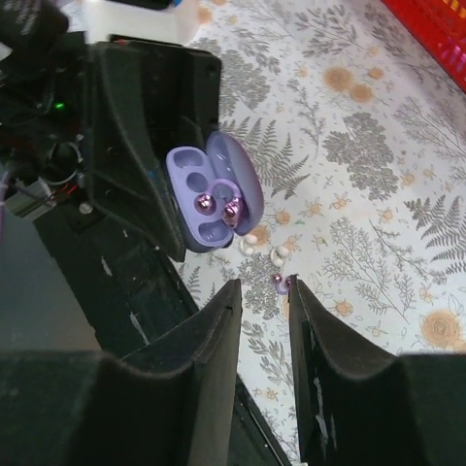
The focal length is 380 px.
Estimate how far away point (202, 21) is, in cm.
59.1
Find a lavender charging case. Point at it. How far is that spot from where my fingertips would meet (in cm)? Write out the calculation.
Where the fingertips would meet: at (264, 286), depth ≈ 14.9 cm
Lavender charging case: at (193, 169), depth ≈ 22.2 cm
Ahead = object depth - fingertip depth = 22.2 - 14.9 = 7.3 cm
Right of the fingertips ≈ -4.2 cm
Down from the fingertips ≈ -5.9 cm
Straight-line distance = √(ahead² + right² + down²) = √(7.3² + (-4.2)² + (-5.9)²) = 10.3 cm
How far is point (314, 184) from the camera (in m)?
0.513
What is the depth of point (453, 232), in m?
0.483
